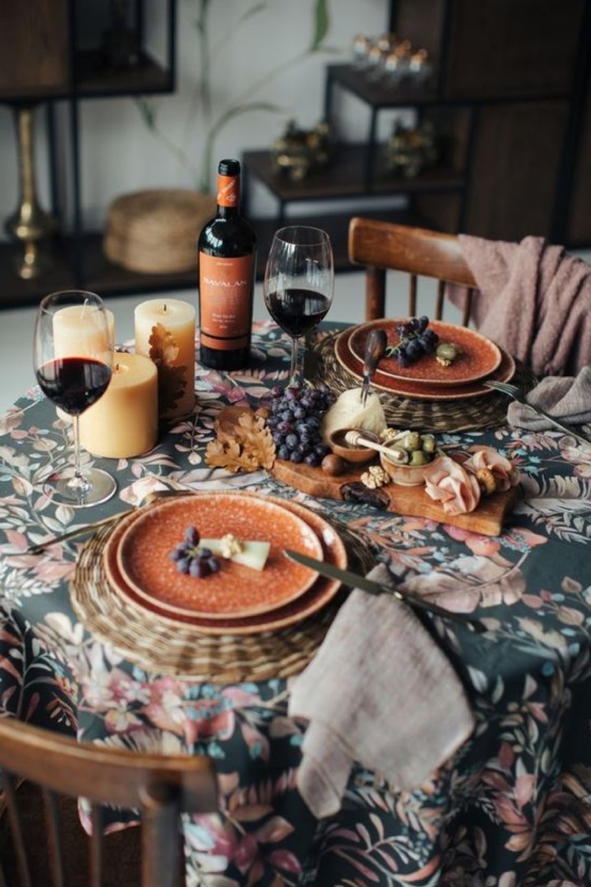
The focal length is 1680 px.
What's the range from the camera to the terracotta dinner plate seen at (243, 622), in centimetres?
181.9 cm

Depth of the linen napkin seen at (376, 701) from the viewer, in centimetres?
178.0 cm

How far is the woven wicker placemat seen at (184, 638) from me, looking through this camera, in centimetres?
180.5 cm

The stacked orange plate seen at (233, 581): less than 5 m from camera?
yes

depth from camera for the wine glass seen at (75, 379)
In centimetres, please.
198.8 cm

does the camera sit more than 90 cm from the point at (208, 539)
yes

